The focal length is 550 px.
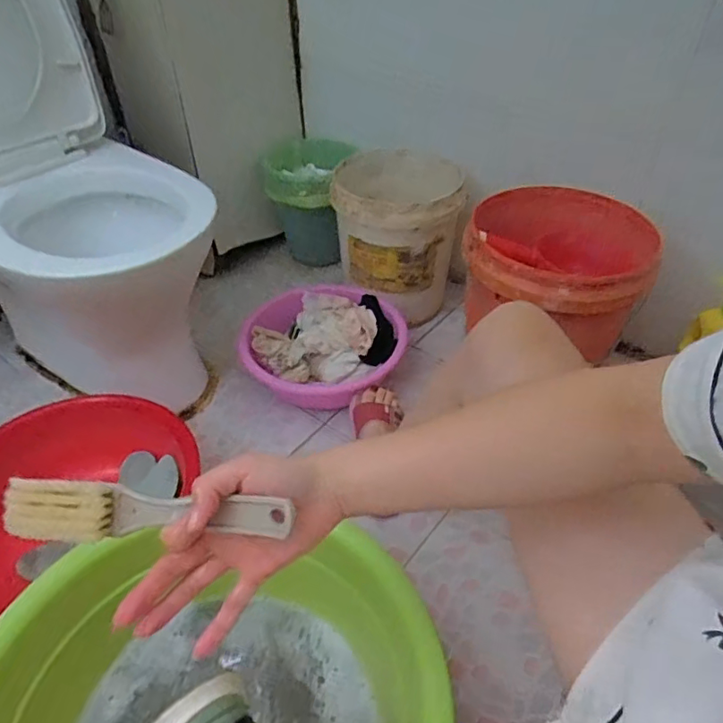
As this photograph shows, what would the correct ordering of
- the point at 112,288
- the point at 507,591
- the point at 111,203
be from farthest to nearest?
the point at 111,203 > the point at 112,288 > the point at 507,591

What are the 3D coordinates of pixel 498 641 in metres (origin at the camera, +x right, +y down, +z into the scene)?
(0.190, 0.386, 0.749)

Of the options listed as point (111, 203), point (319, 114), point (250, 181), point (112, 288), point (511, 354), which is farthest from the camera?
point (319, 114)

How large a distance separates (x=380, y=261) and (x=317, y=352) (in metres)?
0.264

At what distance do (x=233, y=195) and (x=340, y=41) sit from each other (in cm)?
41.4

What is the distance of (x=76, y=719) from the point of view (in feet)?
2.151

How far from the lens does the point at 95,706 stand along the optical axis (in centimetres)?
66.4

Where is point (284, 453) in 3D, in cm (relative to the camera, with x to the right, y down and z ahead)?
(-14.7, 17.5, 105.0)

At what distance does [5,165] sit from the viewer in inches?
35.96

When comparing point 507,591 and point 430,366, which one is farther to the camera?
point 430,366

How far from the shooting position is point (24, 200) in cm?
94.6

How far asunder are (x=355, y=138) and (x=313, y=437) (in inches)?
33.06

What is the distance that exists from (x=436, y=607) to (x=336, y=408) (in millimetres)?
410

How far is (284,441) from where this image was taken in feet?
3.440

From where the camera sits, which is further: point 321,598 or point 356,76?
point 356,76

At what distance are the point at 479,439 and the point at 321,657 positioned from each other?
49.0 cm

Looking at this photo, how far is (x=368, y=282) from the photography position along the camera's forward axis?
1205 millimetres

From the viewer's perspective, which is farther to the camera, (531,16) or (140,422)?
(140,422)

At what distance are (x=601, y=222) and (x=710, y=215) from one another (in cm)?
17.8

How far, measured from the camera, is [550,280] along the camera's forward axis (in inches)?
31.79

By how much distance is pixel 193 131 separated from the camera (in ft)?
3.930

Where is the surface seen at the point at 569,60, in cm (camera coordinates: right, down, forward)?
(30.8, -44.5, 81.1)

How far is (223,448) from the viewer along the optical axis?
40.41 inches
